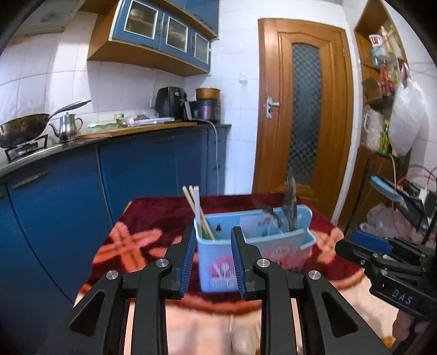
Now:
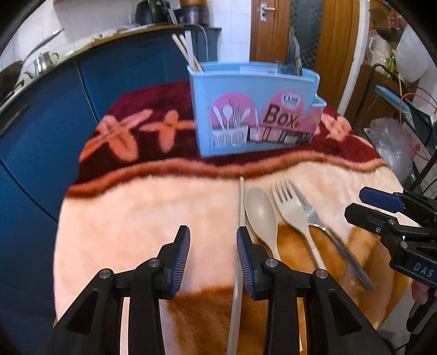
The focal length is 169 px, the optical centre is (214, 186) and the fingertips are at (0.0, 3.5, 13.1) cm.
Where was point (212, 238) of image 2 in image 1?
out of view
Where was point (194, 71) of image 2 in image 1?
[200, 234]
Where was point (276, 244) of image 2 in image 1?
out of view
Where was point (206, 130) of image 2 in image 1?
[207, 276]
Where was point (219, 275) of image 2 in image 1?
out of view
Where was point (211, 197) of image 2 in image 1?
[206, 329]
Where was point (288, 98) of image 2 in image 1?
[278, 252]
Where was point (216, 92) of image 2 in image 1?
[216, 255]
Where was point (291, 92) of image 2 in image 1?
[280, 246]
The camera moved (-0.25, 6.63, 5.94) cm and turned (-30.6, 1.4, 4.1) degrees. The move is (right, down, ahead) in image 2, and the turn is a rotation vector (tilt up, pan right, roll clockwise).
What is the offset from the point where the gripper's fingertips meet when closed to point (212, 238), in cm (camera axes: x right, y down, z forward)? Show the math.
Same point in image 1: out of view, so can't triangulate
Depth ≈ 14.7 cm
Right of the camera ≈ -0.2 cm
Down from the camera ≈ 4.7 cm
From the fingertips = (right, down, depth) - fingertips = (-0.2, 4.7, 14.7) - (0.0, 3.5, 13.1) = (-0.2, 1.2, 1.6) cm
Is that point where the fingertips would close? maybe
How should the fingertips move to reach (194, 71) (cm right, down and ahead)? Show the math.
Same point in image 1: (200, 234)
Lens distortion: too large to triangulate
Depth ≈ 16.3 cm
Right of the camera ≈ -2.3 cm
Down from the camera ≈ -13.5 cm
From the fingertips = (right, down, depth) - fingertips = (-2.3, -13.5, 16.3) - (0.0, 3.5, 13.1) = (-2.3, -17.0, 3.2) cm
Is that point where the fingertips would close? no
